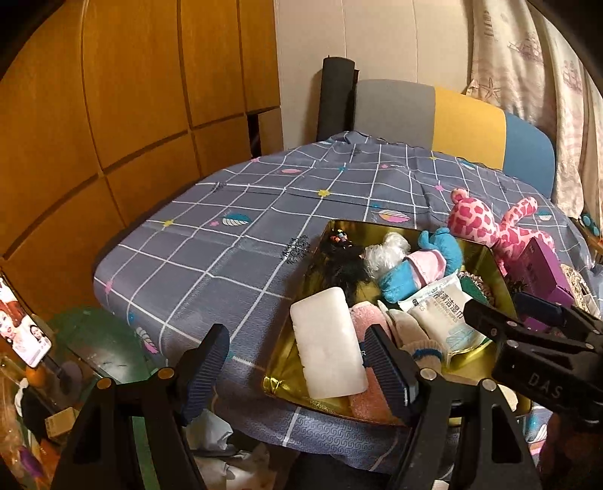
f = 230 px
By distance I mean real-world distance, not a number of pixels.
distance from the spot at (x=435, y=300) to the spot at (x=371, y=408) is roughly 5.8in
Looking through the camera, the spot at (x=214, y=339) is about 3.8in away.
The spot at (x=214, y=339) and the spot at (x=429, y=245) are 11.2in apart.
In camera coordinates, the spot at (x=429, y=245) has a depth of 10.8in.
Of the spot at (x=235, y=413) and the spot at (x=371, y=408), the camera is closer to the spot at (x=371, y=408).
